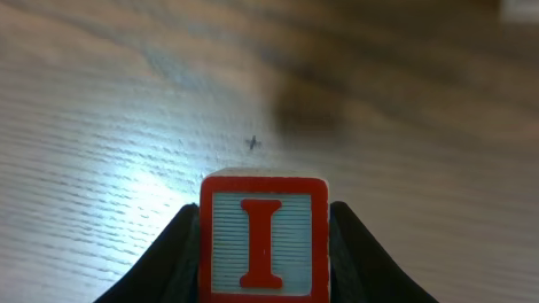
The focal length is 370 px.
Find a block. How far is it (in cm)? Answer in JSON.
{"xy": [265, 259], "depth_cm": 8.1}
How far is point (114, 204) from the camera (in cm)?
15.7
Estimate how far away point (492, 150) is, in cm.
14.5
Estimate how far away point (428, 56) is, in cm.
14.1
